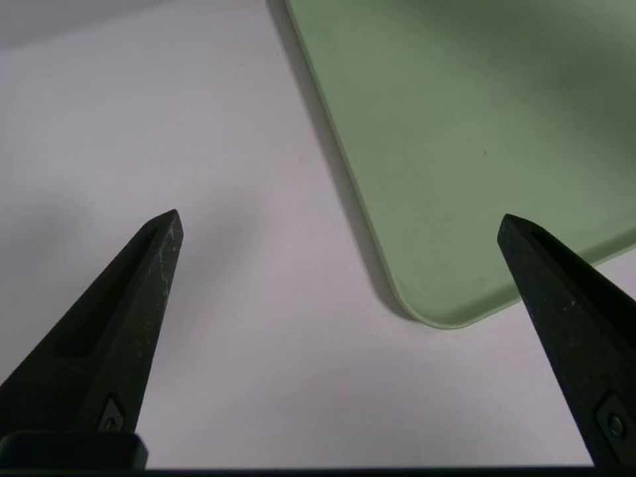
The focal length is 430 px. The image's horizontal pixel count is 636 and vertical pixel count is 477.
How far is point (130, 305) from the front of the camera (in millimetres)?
84

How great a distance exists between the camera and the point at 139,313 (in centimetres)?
9.0

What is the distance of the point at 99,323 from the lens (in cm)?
8.1

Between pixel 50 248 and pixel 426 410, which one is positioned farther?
pixel 426 410

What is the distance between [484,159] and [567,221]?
0.07 m

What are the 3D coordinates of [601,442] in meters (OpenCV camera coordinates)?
(0.055, 0.039, 0.083)

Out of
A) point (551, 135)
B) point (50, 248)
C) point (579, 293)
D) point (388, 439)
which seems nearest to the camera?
point (579, 293)

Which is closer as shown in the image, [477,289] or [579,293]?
[579,293]

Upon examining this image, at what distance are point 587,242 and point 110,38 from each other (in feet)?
0.99

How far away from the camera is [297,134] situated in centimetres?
24.0

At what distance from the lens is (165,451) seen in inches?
8.43

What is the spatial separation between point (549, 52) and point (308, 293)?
0.21 m

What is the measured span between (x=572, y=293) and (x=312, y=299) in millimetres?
156

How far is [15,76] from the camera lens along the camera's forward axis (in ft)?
0.69

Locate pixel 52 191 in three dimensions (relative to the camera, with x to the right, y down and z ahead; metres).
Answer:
(-0.135, -0.024, 0.212)

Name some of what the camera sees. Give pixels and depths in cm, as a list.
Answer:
- white table (49, 132): 21.3 cm

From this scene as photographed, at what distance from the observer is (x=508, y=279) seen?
25.7 centimetres

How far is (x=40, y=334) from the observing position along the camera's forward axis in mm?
206
